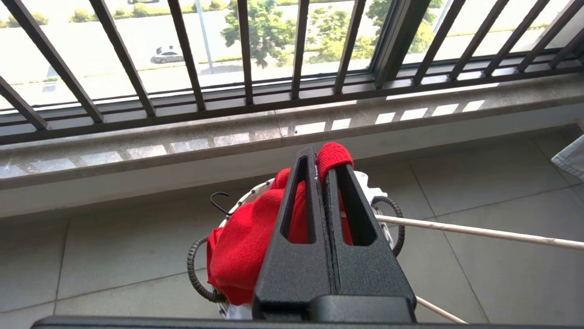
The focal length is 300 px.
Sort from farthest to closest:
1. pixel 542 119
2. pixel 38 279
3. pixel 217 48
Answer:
pixel 542 119 > pixel 38 279 > pixel 217 48

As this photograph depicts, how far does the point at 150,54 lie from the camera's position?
0.664 metres

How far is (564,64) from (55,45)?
145.2cm

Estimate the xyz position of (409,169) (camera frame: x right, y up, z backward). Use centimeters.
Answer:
(45.1, -0.7, -111.3)

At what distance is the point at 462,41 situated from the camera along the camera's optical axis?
862 millimetres

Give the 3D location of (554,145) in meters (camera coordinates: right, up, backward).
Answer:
(1.087, 0.089, -1.200)

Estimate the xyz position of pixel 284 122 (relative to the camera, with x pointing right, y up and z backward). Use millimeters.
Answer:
(-17, 129, -848)

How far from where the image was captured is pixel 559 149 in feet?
3.900

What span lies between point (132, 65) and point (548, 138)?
1532 mm

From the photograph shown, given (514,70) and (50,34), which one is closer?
(50,34)

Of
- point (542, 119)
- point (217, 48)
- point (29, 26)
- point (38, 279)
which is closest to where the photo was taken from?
point (29, 26)

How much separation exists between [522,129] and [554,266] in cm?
49.9

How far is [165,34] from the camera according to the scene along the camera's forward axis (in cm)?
63.1

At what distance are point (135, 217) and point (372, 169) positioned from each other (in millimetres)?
830

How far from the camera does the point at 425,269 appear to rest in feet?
3.041

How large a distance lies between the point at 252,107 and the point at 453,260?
795 mm

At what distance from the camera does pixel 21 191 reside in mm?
768

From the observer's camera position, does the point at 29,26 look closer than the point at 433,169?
Yes

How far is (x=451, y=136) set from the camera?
3.451ft

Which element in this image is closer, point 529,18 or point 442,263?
point 529,18

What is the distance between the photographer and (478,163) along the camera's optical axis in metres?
1.144

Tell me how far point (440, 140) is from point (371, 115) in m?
0.349

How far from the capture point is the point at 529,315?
87.2 cm
